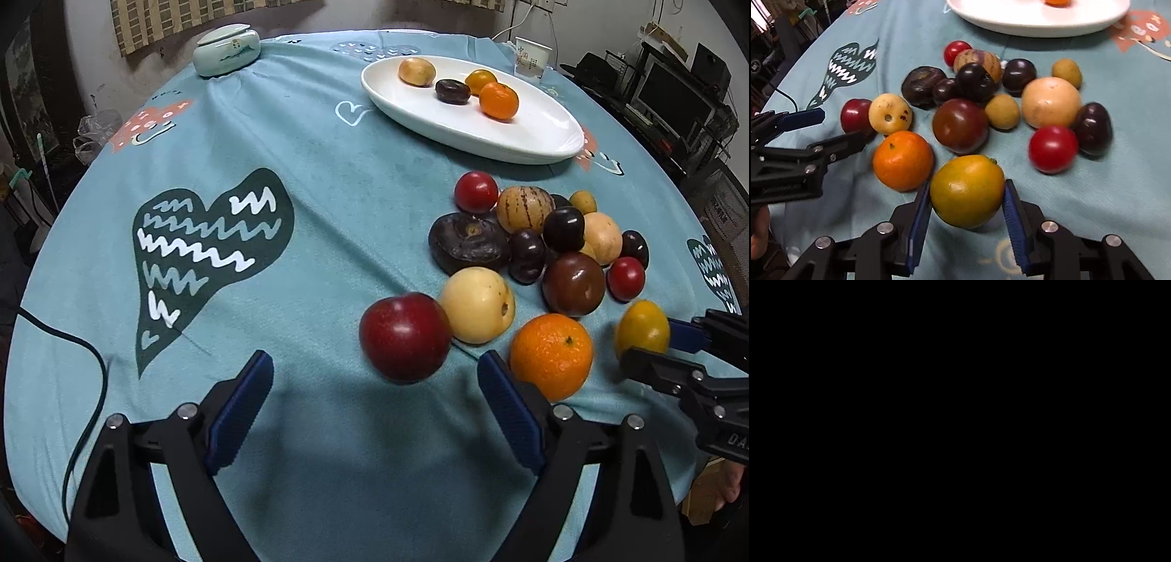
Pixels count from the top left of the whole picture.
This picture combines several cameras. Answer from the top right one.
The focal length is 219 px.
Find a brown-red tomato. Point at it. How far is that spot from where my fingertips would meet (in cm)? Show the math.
Where the fingertips would meet: pixel (970, 191), depth ≈ 12.9 cm
Brown-red tomato: pixel (961, 126), depth ≈ 14.2 cm
Ahead = object depth - fingertip depth = 14.2 - 12.9 = 1.3 cm
Right of the fingertips ≈ -0.6 cm
Down from the fingertips ≈ -3.9 cm
Distance = √(ahead² + right² + down²) = √(1.3² + (-0.6)² + (-3.9)²) = 4.2 cm
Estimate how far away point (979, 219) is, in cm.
10.2
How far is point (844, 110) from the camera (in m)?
0.184
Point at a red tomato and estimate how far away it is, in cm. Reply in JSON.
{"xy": [1053, 149], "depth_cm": 12.4}
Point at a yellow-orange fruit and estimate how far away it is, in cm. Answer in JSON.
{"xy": [967, 191], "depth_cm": 10.1}
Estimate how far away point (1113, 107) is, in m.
0.151
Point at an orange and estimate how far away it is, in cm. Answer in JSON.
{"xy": [903, 160], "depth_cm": 13.9}
